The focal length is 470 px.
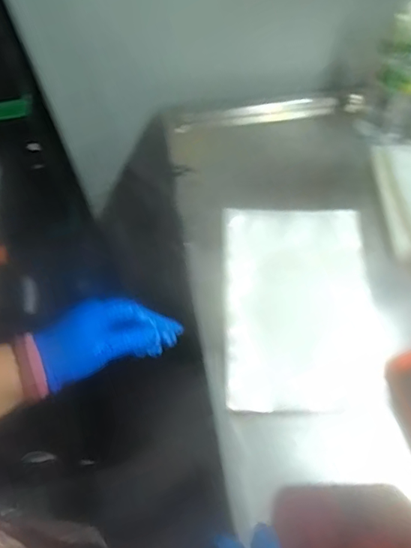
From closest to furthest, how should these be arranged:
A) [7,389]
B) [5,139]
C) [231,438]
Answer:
[7,389] < [231,438] < [5,139]

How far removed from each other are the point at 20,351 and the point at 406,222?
20.89 inches

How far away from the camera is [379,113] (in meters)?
0.781

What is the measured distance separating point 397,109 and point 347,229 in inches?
9.50

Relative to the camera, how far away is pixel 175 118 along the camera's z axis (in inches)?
32.15

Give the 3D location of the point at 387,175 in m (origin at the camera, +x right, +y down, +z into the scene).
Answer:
(0.274, -0.149, 0.695)

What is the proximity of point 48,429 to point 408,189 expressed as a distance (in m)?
0.821

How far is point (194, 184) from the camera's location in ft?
2.591

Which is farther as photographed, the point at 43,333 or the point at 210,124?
the point at 210,124

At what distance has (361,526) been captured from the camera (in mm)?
459

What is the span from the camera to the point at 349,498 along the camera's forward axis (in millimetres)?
487

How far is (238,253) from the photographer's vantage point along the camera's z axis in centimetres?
66.5

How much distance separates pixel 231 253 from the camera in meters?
0.663

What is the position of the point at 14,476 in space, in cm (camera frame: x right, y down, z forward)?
(-40.7, 43.6, 104.4)

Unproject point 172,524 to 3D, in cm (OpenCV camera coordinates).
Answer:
(-6.6, 52.4, 98.4)

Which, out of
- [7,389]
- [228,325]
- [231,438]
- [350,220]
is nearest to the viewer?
[7,389]

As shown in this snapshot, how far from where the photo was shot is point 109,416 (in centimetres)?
101.9

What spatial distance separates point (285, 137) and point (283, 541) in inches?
24.92

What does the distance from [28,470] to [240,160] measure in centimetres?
79.7

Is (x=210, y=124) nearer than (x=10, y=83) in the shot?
No

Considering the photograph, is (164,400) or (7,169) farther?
(164,400)

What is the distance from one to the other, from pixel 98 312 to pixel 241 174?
44.6cm

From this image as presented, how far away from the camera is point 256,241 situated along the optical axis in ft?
2.227
